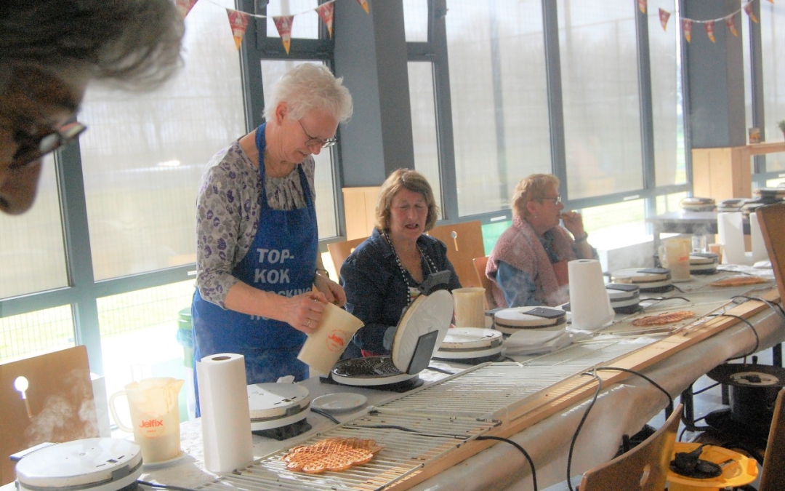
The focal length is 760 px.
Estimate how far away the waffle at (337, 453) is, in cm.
131.7
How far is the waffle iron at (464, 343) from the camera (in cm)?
195.2
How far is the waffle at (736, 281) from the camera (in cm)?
281.6
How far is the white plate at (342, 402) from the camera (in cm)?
162.3
